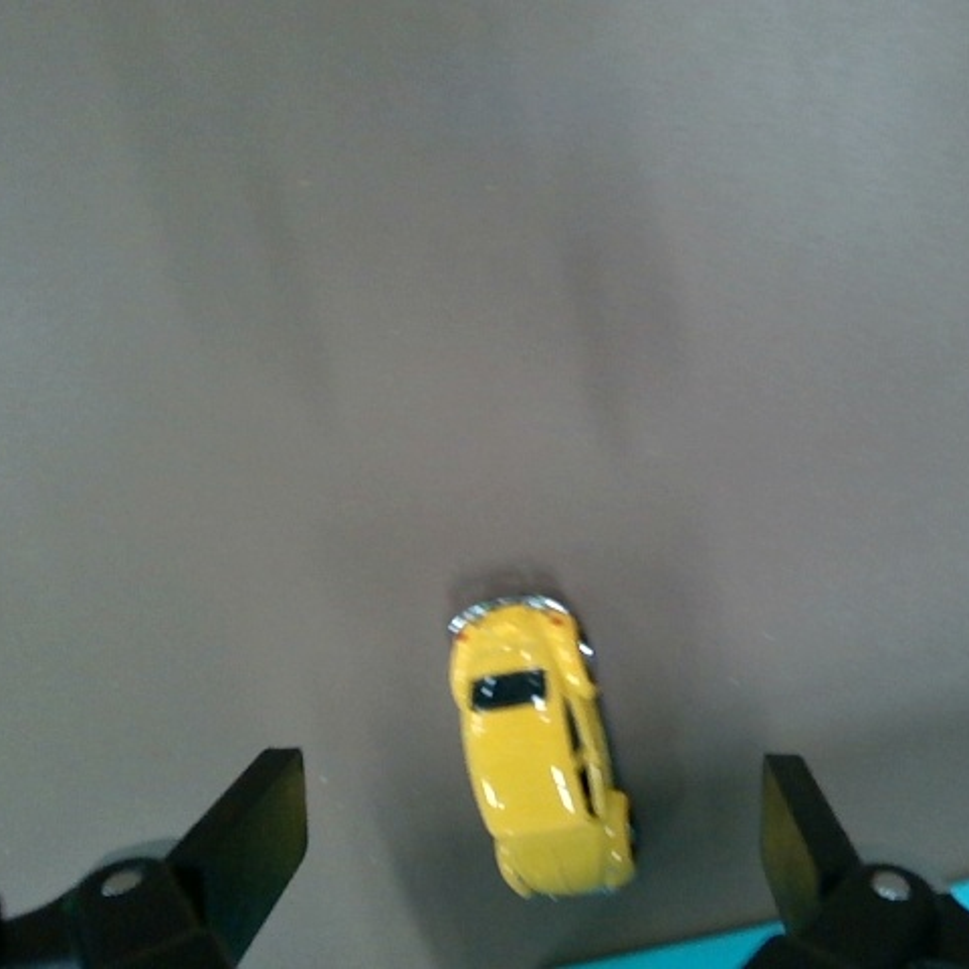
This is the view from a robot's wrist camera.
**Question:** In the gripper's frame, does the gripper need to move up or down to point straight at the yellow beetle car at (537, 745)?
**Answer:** down

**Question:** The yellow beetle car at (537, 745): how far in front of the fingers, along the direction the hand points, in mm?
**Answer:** around 79 millimeters

